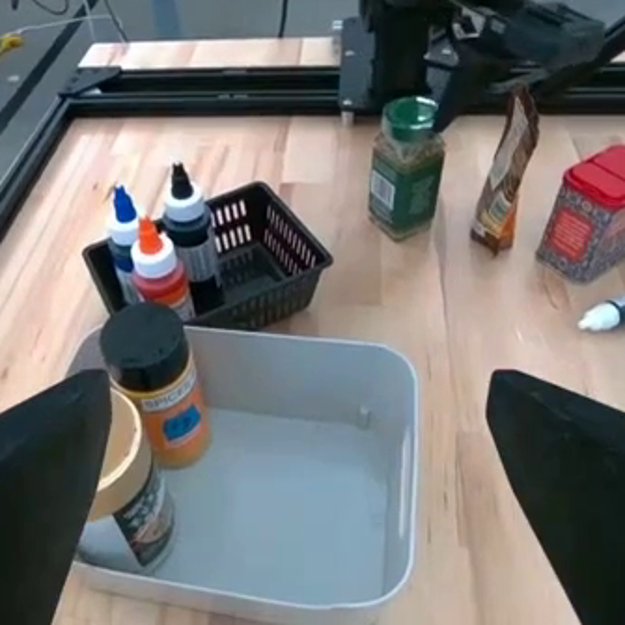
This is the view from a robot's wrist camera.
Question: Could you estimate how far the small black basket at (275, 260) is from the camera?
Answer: 49.7 cm

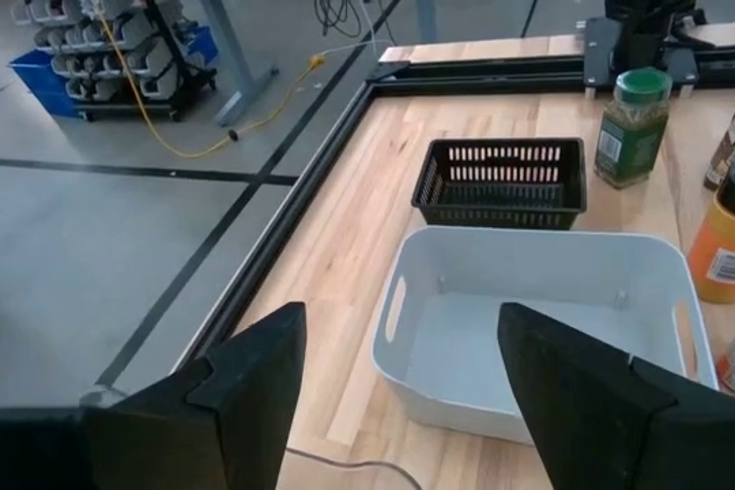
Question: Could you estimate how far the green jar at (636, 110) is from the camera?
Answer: 40.1 cm

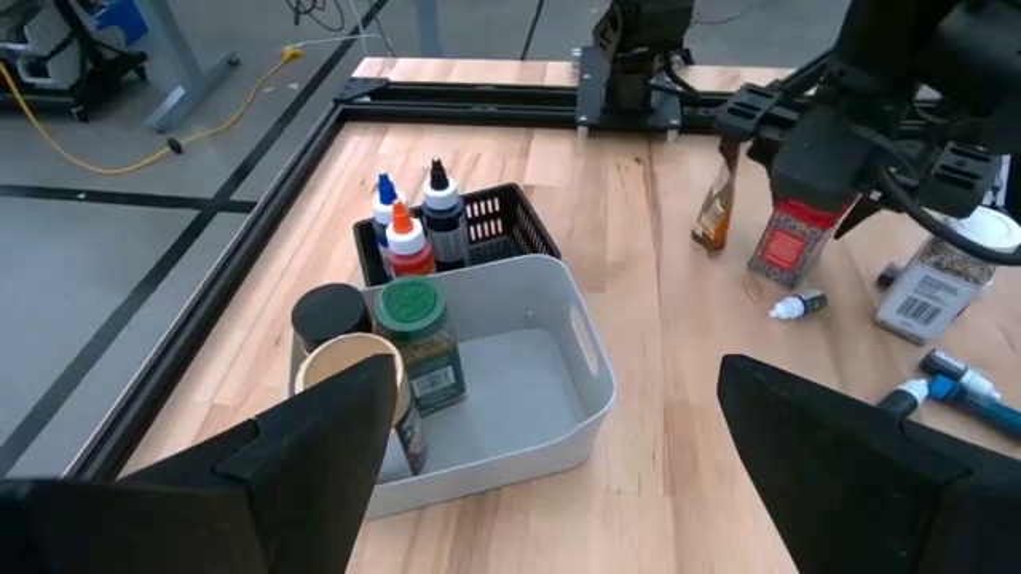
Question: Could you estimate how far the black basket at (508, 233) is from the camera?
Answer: 50.6 cm

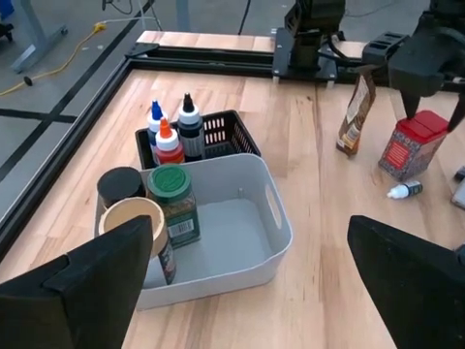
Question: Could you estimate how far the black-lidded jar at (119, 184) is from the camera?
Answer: 30.6 cm

